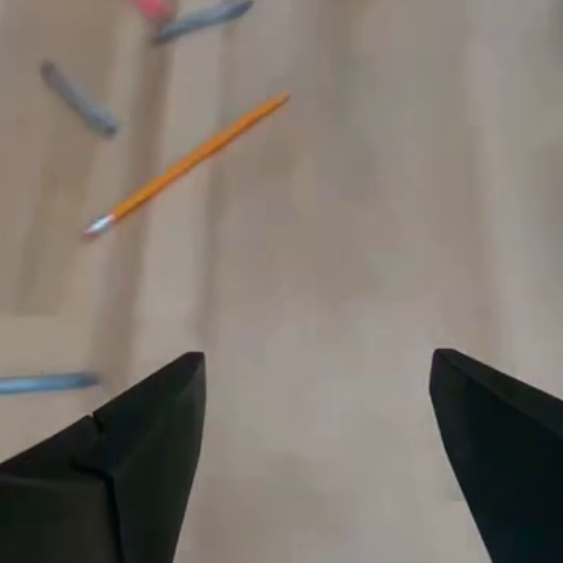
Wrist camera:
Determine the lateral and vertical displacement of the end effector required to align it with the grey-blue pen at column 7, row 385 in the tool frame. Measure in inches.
left: 6.4 inches, down: 4.0 inches

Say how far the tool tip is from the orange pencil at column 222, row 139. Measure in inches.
about 11.2 inches

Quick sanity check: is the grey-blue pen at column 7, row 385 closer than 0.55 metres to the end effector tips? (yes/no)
yes

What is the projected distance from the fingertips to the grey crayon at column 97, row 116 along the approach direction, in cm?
about 28.6 centimetres

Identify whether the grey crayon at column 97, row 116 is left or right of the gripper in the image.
left

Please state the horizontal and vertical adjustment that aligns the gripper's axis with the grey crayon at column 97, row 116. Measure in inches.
left: 5.3 inches, up: 1.6 inches

